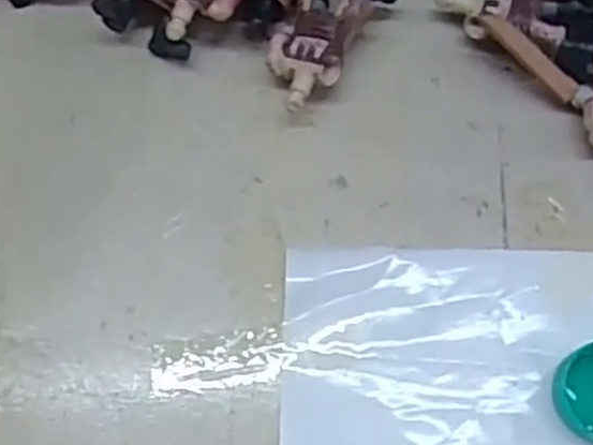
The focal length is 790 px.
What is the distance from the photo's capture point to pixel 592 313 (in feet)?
0.915

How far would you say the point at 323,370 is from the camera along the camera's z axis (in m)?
0.272

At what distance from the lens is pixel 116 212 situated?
0.951ft

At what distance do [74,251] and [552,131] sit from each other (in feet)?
0.599

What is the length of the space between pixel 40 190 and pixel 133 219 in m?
0.038

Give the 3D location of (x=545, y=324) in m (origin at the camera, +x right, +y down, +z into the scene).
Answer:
(0.086, 0.035, 0.276)

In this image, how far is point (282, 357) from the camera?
10.75 inches

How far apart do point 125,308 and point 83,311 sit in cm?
1.5

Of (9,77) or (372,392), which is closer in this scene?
(372,392)

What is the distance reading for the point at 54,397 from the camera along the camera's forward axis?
268 mm

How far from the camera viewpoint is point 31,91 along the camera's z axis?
0.305m

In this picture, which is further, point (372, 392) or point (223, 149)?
point (223, 149)

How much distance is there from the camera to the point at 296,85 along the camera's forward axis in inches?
11.38

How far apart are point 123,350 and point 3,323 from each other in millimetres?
44

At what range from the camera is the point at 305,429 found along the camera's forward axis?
0.859ft

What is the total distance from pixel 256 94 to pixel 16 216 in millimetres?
100

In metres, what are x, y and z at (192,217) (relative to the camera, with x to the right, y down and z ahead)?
(-0.038, -0.002, 0.289)

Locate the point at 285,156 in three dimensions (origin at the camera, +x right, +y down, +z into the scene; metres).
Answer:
(-0.004, -0.025, 0.297)

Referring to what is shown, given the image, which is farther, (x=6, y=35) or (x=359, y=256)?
(x=6, y=35)

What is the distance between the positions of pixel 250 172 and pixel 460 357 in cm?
10.1

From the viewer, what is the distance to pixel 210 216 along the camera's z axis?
0.949ft
